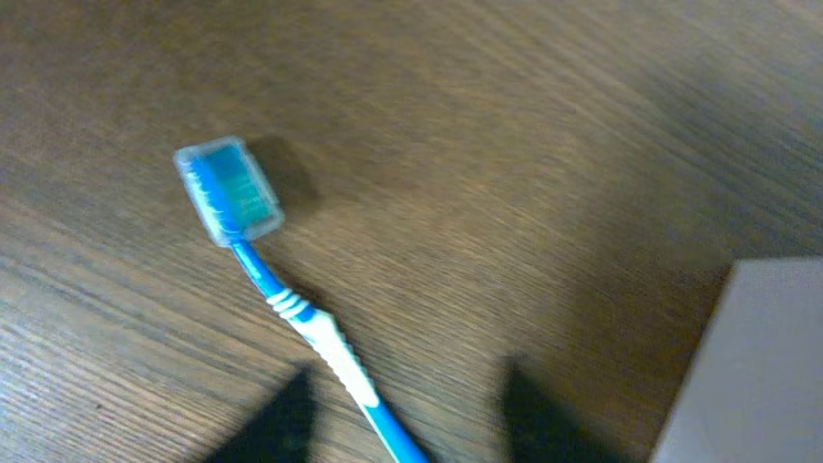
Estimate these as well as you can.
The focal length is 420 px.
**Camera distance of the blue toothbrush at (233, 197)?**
0.143 m or so.

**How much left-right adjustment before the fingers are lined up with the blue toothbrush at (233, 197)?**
0.061 m left or so.

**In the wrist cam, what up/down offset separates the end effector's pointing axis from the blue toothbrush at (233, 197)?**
0.020 m up relative to the gripper axis.

